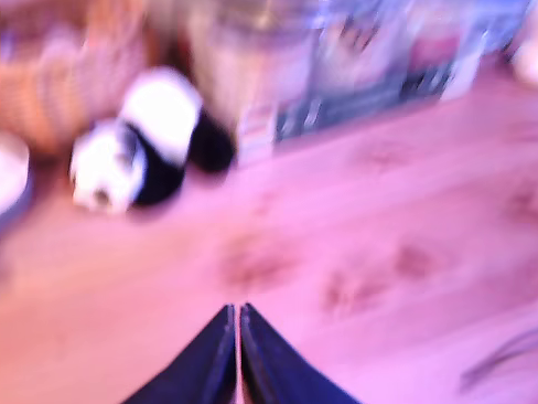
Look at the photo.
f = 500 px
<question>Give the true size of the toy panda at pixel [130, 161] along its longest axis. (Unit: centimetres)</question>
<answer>14</answer>
